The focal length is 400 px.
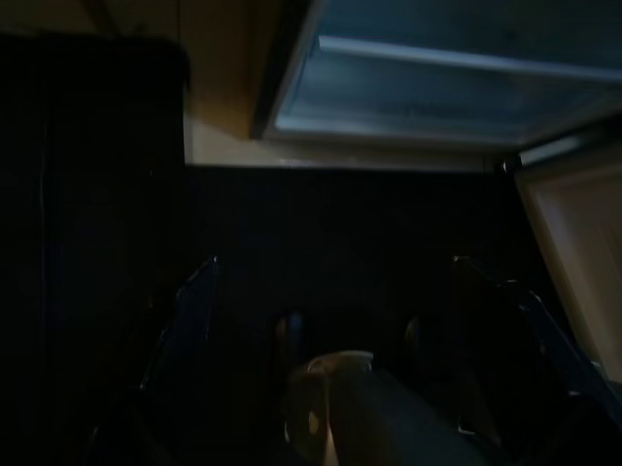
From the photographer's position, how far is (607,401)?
0.062m

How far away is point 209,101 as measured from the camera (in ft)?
2.152

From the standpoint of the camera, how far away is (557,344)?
0.070 metres

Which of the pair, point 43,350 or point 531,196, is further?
point 531,196

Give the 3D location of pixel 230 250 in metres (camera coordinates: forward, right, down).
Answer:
(0.631, -0.126, 0.037)

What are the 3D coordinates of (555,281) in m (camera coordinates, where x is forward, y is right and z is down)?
(0.723, 0.455, 0.100)

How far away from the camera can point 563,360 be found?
6.8 cm

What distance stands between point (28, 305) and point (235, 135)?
386 mm

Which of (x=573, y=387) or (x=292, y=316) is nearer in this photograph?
(x=573, y=387)

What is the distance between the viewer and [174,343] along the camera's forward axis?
7.5cm

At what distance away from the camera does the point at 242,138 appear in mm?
667

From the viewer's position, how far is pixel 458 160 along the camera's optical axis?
792 millimetres

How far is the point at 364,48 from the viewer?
0.415 metres

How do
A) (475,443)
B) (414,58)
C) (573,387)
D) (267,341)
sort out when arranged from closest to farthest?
(573,387) < (475,443) < (414,58) < (267,341)

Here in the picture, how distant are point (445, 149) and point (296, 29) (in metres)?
0.488

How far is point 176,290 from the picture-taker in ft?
0.268

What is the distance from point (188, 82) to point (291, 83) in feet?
0.875

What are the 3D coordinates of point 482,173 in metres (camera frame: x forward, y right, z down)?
(0.798, 0.350, -0.110)

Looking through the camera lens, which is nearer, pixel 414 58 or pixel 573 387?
pixel 573 387

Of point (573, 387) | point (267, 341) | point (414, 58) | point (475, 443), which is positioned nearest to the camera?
point (573, 387)

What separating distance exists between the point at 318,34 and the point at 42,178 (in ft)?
1.407

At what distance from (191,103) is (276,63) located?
0.939 feet

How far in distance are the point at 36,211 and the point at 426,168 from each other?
25.77 inches
